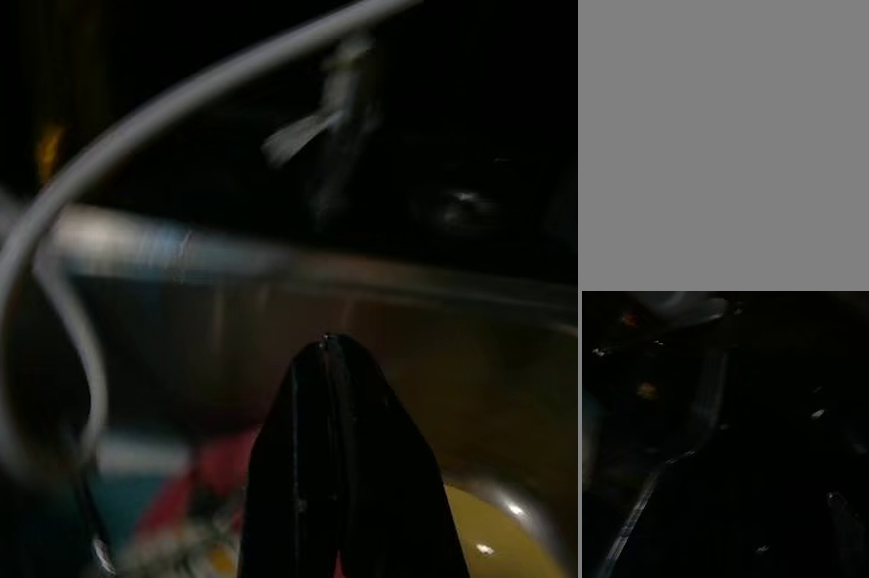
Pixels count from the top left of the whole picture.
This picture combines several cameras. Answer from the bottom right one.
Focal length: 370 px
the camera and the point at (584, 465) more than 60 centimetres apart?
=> No.
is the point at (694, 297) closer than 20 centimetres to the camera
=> No.
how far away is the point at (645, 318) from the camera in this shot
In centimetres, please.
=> 30.2 centimetres.
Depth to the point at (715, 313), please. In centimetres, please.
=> 25.2 centimetres.
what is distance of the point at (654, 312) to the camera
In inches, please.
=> 11.1 inches.
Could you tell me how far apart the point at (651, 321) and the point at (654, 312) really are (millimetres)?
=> 11 millimetres.
